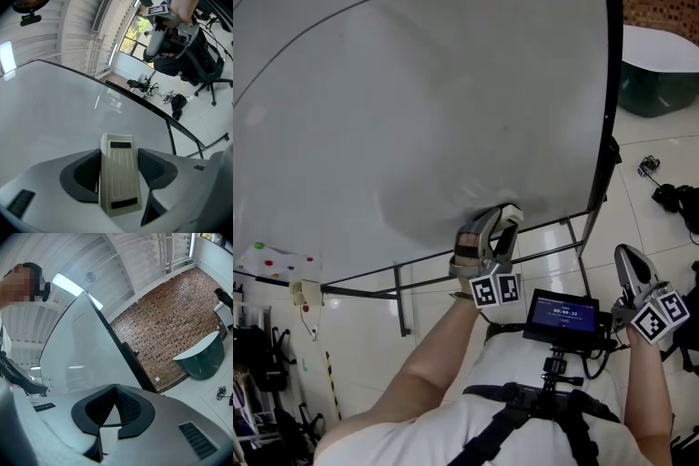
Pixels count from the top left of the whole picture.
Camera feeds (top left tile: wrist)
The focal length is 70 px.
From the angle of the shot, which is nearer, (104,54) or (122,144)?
(122,144)

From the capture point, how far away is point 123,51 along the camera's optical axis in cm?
348.3

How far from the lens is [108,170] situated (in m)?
0.07

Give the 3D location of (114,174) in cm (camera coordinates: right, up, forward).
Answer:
(-0.3, -7.4, 7.2)

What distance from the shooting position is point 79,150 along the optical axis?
0.380 ft

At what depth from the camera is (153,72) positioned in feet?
12.37

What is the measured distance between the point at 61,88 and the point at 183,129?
66.8 cm

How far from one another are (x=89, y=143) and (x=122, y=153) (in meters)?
0.07

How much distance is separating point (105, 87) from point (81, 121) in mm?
196

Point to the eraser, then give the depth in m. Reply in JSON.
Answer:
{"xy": [119, 175], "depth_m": 0.072}

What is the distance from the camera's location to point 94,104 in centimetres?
16.4

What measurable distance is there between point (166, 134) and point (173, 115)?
127.8 cm

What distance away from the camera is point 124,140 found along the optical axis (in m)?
0.10

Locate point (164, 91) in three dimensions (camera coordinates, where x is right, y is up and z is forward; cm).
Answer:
(160.5, 84.8, 193.8)

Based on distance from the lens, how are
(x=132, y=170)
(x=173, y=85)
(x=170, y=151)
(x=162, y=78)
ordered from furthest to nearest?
(x=162, y=78)
(x=173, y=85)
(x=170, y=151)
(x=132, y=170)

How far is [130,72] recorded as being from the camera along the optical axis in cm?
419.3

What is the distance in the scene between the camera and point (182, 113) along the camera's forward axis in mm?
1008
